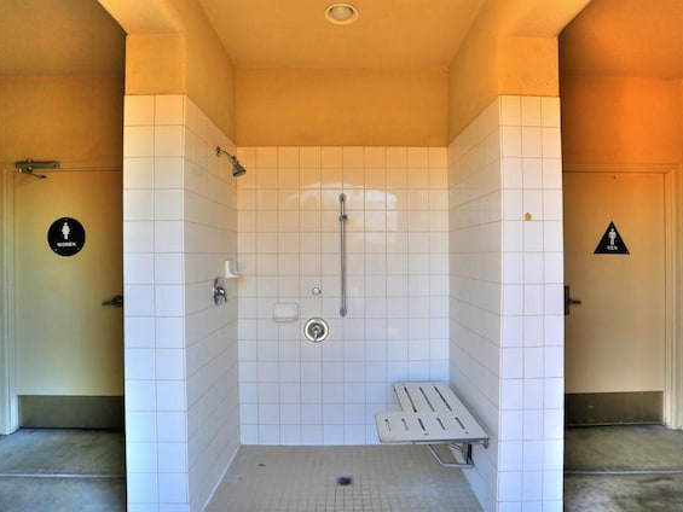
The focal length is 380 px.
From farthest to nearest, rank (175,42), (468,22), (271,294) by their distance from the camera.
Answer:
(271,294) → (468,22) → (175,42)

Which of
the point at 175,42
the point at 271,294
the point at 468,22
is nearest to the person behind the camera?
the point at 175,42

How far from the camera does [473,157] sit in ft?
6.76

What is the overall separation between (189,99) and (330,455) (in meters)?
2.18

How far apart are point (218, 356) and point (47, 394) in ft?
5.45

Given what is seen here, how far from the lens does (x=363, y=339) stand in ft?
8.30

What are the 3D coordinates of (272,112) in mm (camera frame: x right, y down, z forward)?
(-461, -958, 2536)

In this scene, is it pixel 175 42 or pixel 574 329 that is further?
pixel 574 329

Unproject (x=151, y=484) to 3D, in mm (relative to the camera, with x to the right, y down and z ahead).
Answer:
(-852, 1029, 1703)

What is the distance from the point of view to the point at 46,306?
2792 millimetres

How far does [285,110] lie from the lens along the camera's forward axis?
8.32ft

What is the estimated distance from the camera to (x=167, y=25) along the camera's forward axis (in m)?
1.66

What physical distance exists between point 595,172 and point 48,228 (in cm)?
405

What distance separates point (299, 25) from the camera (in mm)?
2062

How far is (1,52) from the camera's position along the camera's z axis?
7.71ft

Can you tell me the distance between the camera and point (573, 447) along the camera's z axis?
2.51m

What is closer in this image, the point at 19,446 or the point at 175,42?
the point at 175,42

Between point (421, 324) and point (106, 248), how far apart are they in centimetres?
234

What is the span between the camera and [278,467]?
226 centimetres

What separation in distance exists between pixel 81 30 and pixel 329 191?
165cm

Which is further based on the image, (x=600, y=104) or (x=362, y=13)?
(x=600, y=104)

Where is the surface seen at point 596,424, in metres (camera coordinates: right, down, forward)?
(1.90, 1.26, 2.81)

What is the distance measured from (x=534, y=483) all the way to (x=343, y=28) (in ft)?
8.12
